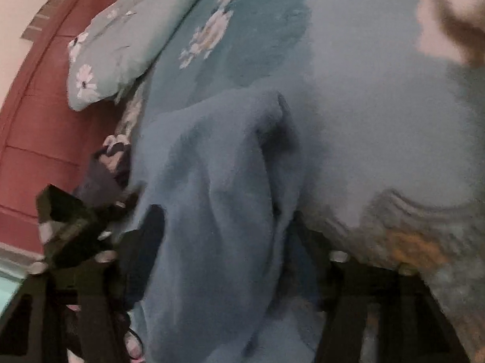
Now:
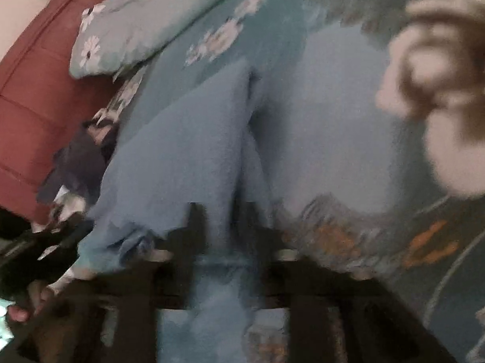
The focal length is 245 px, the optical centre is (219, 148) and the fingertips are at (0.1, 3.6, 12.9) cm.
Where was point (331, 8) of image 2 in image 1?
out of view
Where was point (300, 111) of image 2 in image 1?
[327, 87]
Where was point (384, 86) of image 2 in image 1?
[421, 31]
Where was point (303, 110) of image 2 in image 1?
[331, 85]
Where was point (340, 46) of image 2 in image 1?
out of view
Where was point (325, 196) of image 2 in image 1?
[386, 193]
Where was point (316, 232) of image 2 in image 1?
[386, 242]
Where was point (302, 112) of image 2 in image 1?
[331, 88]
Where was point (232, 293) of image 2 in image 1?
[291, 329]
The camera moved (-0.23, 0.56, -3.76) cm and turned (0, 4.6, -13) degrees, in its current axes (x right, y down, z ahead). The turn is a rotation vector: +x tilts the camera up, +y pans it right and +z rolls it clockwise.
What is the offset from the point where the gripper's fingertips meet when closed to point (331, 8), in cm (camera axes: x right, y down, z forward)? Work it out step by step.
In image 1: out of view, so can't triangulate
Estimated depth ≈ 18.6 cm
Right of the camera ≈ 10.6 cm
Down from the camera ≈ -13.2 cm
Offset = (right, down, depth) - fingertips = (10.6, -13.2, 18.6) - (0.1, 3.6, 12.9) = (10.5, -16.8, 5.7) cm
Is that point where the fingertips would close? no
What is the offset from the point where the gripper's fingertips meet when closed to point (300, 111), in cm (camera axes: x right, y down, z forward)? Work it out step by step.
In image 1: (327, 87)
Lens distortion: too large to triangulate
Estimated depth ≈ 16.5 cm
Right of the camera ≈ 5.7 cm
Down from the camera ≈ -2.6 cm
Offset = (right, down, depth) - fingertips = (5.7, -2.6, 16.5) - (0.1, 3.6, 12.9) = (5.6, -6.2, 3.6) cm
Is that point where the fingertips would close? no
